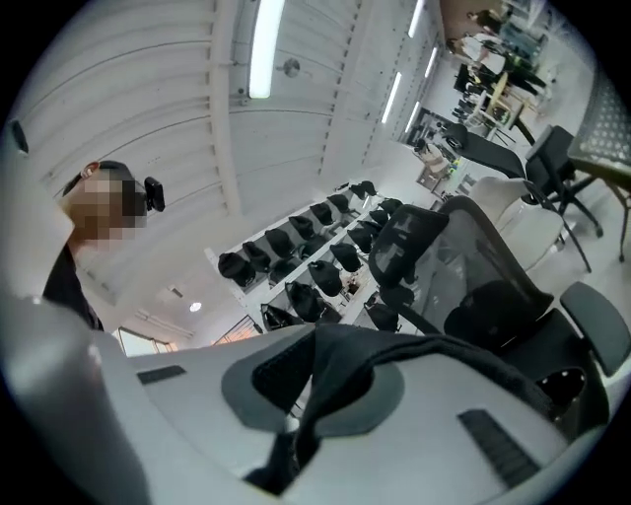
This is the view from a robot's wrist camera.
Find which of the spot at (334, 249) and the spot at (336, 137) lies farther from the camera.
the spot at (336, 137)
Would you say the spot at (332, 175) sits under 30 feet away from the camera?
yes
Looking at this photo, would you say the spot at (412, 200) is nearer to the camera than the spot at (304, 172)?
no
